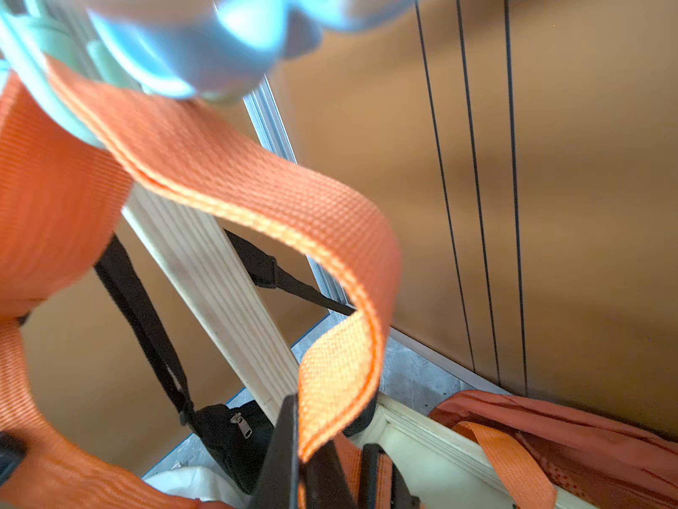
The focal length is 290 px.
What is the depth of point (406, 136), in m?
0.345
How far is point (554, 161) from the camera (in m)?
0.243
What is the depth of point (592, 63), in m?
0.198
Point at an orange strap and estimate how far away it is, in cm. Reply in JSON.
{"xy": [532, 492], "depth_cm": 26.5}
